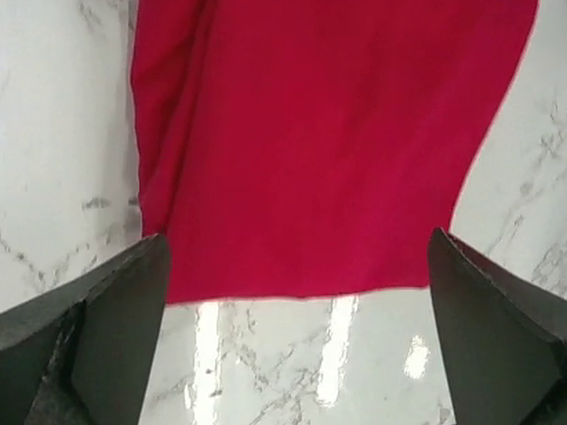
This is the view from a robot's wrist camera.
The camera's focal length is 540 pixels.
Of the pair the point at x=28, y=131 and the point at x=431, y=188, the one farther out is the point at x=431, y=188.
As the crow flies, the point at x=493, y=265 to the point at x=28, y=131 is 0.226 meters.
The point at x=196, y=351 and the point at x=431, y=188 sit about 0.191 meters from each other.
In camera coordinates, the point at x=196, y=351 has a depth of 0.376 meters.
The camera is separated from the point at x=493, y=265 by 0.107 meters.
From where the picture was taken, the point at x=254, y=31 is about 0.244 meters away.
